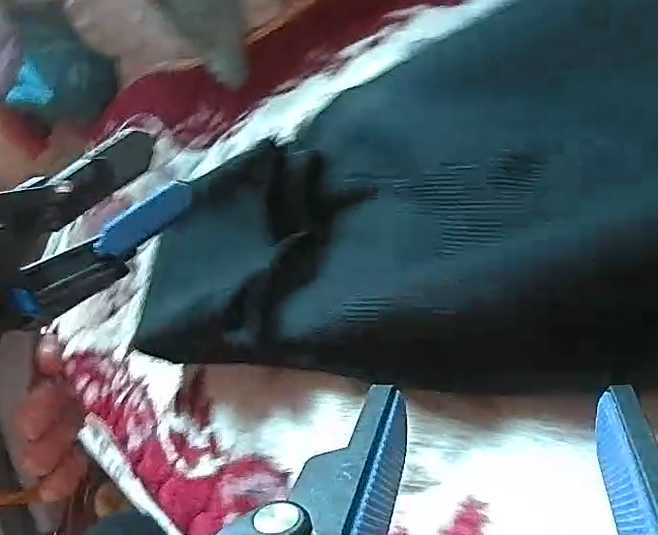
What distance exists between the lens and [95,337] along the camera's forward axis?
2.561 ft

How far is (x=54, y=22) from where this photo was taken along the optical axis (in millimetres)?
1206

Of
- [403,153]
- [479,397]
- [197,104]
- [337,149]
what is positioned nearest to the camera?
[479,397]

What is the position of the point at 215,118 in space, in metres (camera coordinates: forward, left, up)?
(0.801, 0.163, 0.200)

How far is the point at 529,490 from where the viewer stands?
0.169m

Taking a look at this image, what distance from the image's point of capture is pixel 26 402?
0.812ft

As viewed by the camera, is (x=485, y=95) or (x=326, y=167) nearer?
(x=485, y=95)

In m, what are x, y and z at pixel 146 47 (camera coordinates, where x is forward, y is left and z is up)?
(0.944, 0.328, 0.361)

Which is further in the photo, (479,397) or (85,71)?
(85,71)

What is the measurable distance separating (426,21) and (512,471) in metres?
0.306

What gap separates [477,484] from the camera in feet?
0.614

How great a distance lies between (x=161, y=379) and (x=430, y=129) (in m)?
0.354

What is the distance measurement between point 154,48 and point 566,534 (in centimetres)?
95.0

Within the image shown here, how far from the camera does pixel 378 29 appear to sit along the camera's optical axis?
1.500 ft

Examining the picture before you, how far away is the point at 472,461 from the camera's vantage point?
7.58 inches

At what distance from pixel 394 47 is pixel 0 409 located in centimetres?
33.2

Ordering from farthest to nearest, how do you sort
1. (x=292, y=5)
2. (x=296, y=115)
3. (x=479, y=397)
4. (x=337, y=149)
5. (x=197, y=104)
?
(x=197, y=104), (x=292, y=5), (x=296, y=115), (x=337, y=149), (x=479, y=397)

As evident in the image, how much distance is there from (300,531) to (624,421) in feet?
0.191

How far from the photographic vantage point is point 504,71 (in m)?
0.220

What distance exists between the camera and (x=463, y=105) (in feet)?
0.768

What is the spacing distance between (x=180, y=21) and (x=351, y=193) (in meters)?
0.614

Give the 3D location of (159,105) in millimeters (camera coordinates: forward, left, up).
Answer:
(866, 268, 238)

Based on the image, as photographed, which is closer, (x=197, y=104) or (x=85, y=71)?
(x=197, y=104)
